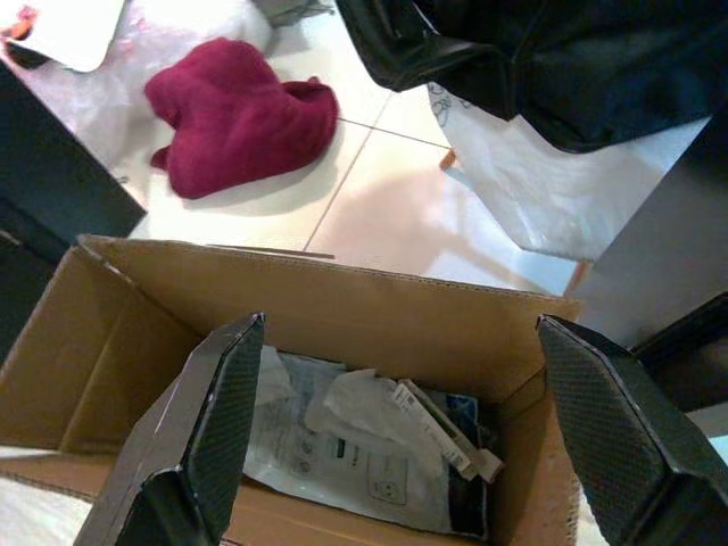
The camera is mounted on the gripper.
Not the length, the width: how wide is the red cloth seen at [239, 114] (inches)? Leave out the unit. 13.4
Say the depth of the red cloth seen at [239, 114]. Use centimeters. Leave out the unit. 85.9
